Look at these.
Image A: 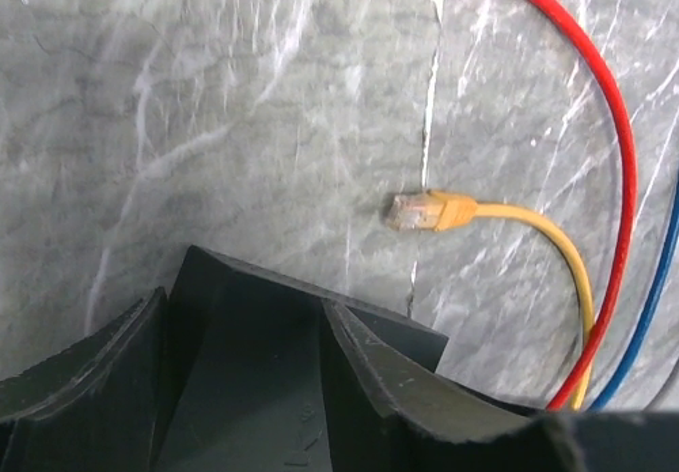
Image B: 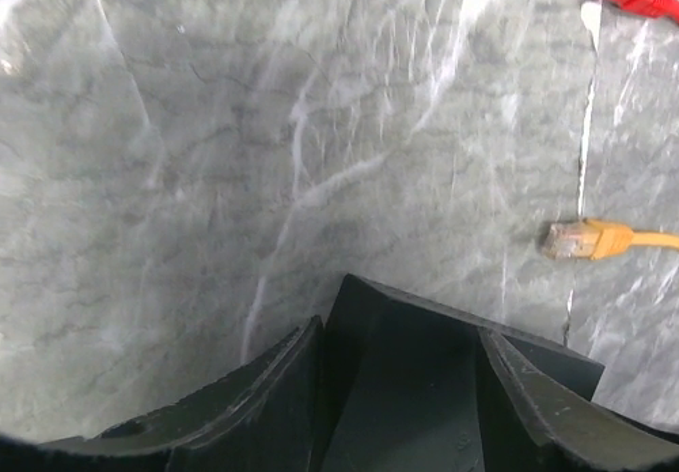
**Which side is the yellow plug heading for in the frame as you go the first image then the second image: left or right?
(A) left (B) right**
(B)

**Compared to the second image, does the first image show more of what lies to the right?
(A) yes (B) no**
(A)

